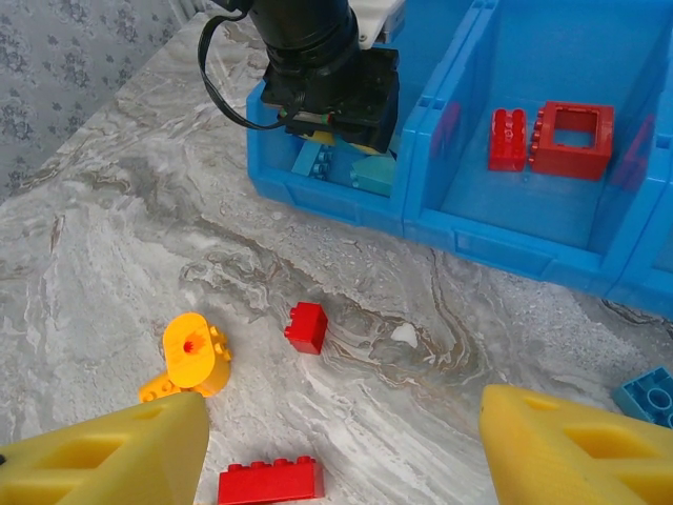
<question>Determine the axial distance between the fingertips and the blue bin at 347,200. In millimeters, please.</question>
<answer>approximately 260mm</answer>
<question>what's the side-to-side gap from the fingers to the blue brick at 646,394
In millimeters, please.</question>
<answer>right by 195mm</answer>
<question>In this wrist-cam shot, is the long red brick at 268,482 on the left or the right side of the fingers?</question>
<answer>left</answer>
<question>Horizontal alignment with the small red brick at 306,326 requires moving which way, left or right?</question>
<answer>left</answer>
<question>Project the fingertip-to-small red brick at 306,326 vector onto the approach axis: how long is it in millimeters?</question>
<answer>approximately 190mm</answer>
<question>How far to the side of the end effector does the blue bin lie in millimeters?</question>
<answer>right by 8mm</answer>
